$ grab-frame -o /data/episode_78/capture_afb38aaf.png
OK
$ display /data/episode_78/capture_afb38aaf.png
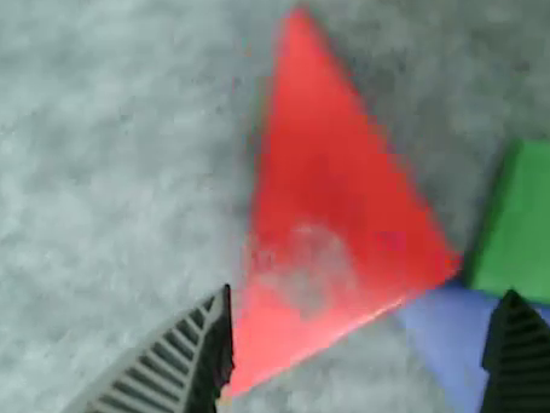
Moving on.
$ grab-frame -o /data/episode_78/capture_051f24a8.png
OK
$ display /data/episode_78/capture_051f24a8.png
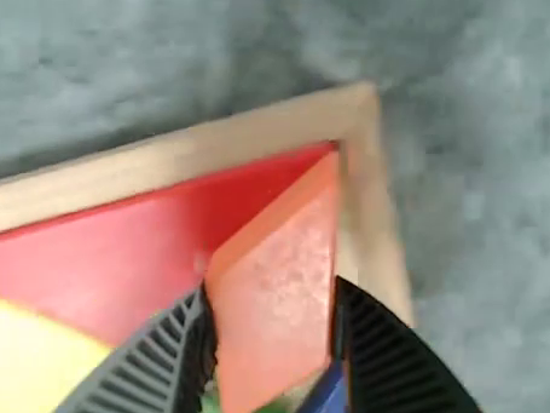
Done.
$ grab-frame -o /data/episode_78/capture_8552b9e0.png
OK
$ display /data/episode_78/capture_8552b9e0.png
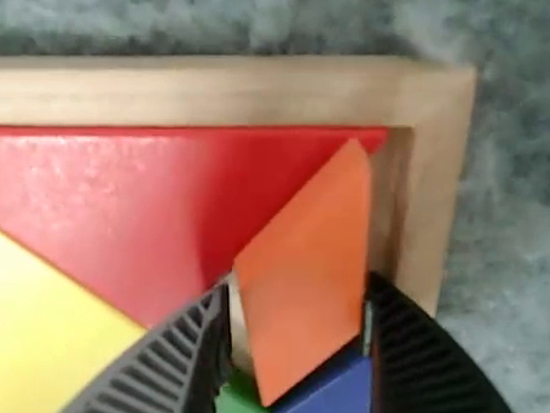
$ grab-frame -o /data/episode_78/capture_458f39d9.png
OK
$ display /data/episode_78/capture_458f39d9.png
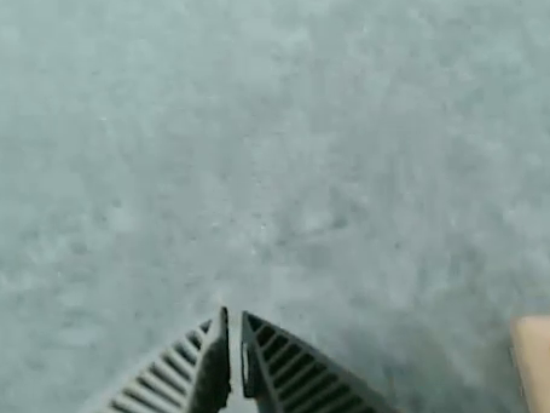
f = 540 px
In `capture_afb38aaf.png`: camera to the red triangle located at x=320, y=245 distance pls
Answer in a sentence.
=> Seen from the camera, the red triangle located at x=320, y=245 lies at a depth of 13.8 centimeters.
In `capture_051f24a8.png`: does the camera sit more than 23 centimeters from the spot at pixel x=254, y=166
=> No.
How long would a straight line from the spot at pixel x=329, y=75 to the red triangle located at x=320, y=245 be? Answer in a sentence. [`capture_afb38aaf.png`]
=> The spot at pixel x=329, y=75 and the red triangle located at x=320, y=245 sit about 4.1 centimeters from each other.
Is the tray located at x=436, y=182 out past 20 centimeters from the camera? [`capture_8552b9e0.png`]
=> No.
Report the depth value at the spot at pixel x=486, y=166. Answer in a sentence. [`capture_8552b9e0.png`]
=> The spot at pixel x=486, y=166 has a depth from the camera of 11.2 centimeters.
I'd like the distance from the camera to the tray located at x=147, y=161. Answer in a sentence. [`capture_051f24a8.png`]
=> By my estimate, the tray located at x=147, y=161 is 12.8 centimeters from the camera.
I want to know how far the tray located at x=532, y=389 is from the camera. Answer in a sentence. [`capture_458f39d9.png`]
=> The scene depth at the tray located at x=532, y=389 is 16.8 centimeters.
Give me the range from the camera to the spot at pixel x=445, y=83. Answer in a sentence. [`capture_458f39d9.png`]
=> Looking through the camera, the spot at pixel x=445, y=83 is about 26.6 centimeters away.
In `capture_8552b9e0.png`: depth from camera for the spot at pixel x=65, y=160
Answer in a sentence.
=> The camera is separated from the spot at pixel x=65, y=160 by 10.5 centimeters.
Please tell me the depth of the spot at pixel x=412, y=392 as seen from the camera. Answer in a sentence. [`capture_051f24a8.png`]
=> The scene depth at the spot at pixel x=412, y=392 is 9.0 centimeters.
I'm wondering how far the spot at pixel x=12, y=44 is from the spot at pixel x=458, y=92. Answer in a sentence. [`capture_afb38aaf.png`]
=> The distance from the spot at pixel x=458, y=92 to the spot at pixel x=12, y=44 is 10.7 centimeters.
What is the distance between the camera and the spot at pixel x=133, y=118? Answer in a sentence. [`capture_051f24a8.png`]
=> The z-distance from the camera to the spot at pixel x=133, y=118 is 13.4 centimeters.
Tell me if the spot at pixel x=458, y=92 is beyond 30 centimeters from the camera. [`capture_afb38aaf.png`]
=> No.
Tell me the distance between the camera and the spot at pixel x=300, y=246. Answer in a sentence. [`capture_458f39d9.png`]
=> The depth of the spot at pixel x=300, y=246 is 21.6 centimeters.
